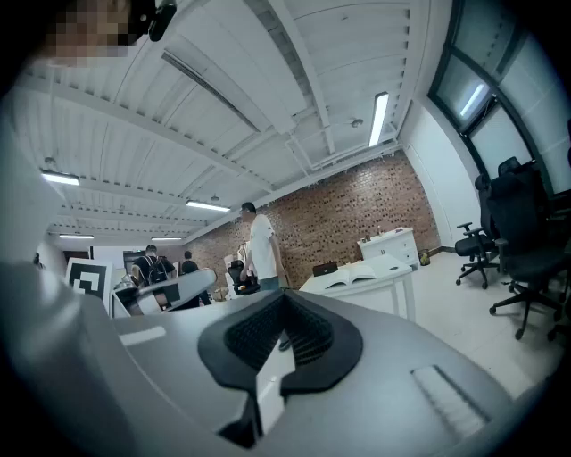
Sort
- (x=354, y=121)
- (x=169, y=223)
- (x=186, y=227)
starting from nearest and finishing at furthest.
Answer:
(x=354, y=121) → (x=169, y=223) → (x=186, y=227)

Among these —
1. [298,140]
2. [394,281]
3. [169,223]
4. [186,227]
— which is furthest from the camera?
[186,227]

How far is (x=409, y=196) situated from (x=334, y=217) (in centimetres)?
174.6

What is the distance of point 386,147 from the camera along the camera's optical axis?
2355 mm

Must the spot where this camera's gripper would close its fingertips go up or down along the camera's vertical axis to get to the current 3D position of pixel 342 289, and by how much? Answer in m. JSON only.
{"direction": "down", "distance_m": 0.357}

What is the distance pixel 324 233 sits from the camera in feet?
9.810

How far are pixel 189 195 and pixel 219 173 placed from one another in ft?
3.716

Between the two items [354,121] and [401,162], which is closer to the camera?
[354,121]

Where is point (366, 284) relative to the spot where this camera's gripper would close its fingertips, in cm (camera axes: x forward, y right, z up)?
(60.8, 49.9, -31.4)

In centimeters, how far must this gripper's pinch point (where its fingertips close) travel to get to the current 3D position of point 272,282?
143.3

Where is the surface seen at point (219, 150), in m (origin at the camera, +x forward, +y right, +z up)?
(1.930, -1.102, 1.221)

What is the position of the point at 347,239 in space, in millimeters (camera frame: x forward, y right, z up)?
(2765, 1337, -331)

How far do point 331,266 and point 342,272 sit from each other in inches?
6.81

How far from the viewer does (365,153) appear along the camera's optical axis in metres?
2.608

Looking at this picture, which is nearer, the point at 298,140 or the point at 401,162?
the point at 298,140

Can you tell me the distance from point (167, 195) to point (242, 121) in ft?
8.010

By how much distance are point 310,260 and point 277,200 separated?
1767mm

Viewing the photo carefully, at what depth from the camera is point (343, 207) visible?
283.7 cm

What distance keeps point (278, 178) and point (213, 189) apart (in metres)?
1.653

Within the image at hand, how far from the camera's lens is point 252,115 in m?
1.277

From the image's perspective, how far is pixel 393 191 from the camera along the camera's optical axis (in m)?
2.398

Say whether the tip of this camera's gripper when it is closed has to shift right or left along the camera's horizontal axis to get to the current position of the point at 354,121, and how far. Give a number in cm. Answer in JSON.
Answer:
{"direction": "right", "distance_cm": 101.8}

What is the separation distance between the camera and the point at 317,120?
1862 millimetres

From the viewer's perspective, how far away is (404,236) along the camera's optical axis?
75.36 inches

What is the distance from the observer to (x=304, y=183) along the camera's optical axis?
10.606 feet

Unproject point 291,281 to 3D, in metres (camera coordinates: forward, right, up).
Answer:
(3.258, 0.137, -1.450)
